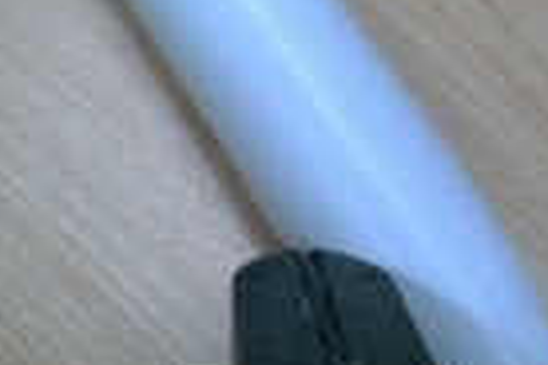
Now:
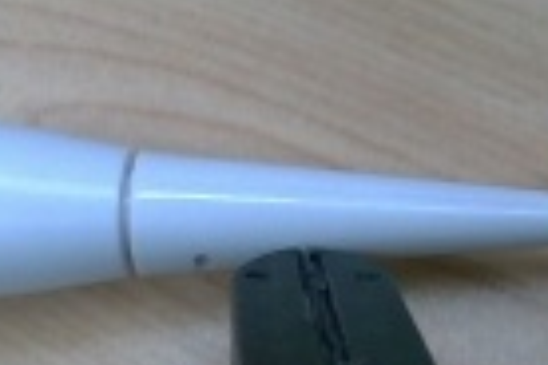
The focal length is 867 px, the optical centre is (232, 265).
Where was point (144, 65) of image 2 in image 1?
out of view
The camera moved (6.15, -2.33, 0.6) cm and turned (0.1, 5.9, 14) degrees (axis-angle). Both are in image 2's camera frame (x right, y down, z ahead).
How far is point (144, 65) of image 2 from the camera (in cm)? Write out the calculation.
Match in image 1: out of view, so can't triangulate
Depth ~ 13.2 cm
